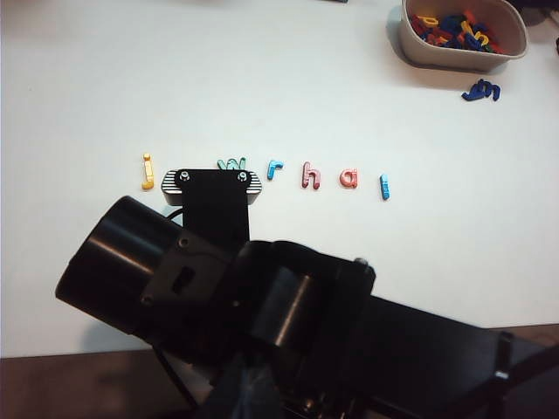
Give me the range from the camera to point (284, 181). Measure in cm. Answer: about 46.4 cm
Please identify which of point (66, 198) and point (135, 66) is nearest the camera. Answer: point (66, 198)
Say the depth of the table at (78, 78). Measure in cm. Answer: about 45.8 cm
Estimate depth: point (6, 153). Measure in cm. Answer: about 41.2 cm
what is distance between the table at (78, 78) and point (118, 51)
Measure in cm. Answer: about 5.8 cm
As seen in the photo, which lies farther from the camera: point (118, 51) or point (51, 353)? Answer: point (118, 51)
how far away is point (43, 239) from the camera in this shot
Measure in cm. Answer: about 39.0 cm
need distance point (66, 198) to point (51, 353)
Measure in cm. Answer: about 15.0 cm
